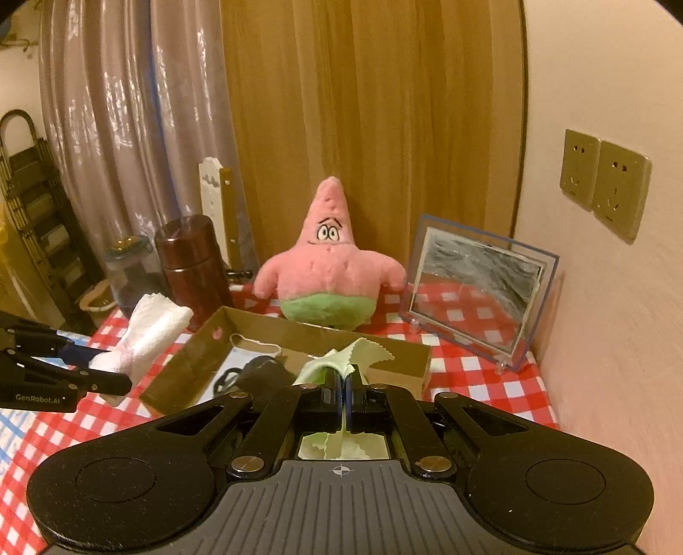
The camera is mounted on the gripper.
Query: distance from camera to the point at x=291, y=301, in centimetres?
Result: 48.1 cm
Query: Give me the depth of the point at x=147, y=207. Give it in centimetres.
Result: 149.4 cm
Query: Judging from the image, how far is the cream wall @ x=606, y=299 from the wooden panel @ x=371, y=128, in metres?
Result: 0.418 m
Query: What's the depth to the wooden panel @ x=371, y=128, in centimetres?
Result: 46.4 cm
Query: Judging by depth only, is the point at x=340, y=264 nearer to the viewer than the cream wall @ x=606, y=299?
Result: no
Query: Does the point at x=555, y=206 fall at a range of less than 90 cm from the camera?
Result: yes
